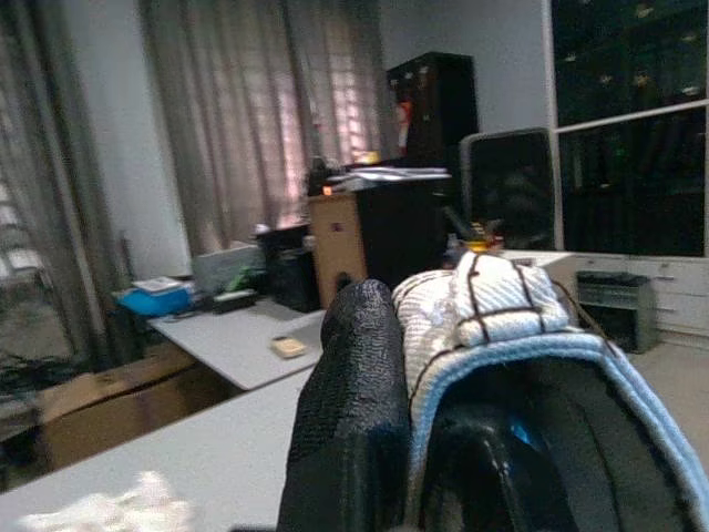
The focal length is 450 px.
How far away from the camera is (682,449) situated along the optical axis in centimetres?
8.1

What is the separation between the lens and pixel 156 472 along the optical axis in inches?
24.80

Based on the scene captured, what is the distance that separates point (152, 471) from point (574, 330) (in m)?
0.70

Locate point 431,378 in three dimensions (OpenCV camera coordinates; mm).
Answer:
(10, 16, 63)

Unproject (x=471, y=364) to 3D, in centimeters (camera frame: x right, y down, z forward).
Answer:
(1.6, 1.4, 6.3)

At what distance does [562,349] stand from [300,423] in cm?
4.0

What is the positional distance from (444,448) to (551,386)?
30mm

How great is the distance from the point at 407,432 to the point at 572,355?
29 millimetres

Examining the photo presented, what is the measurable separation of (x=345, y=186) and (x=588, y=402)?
37.72 inches

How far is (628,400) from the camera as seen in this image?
7.4cm

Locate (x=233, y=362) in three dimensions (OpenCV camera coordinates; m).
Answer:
(-0.258, 0.203, 0.931)

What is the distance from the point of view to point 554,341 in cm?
6.7

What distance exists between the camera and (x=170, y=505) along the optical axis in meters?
0.54

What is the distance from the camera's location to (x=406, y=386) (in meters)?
0.06

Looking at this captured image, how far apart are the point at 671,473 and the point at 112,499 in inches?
26.96

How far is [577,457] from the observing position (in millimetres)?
79

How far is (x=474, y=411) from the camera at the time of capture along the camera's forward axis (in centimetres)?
6.2

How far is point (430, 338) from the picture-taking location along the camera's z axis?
0.07 meters
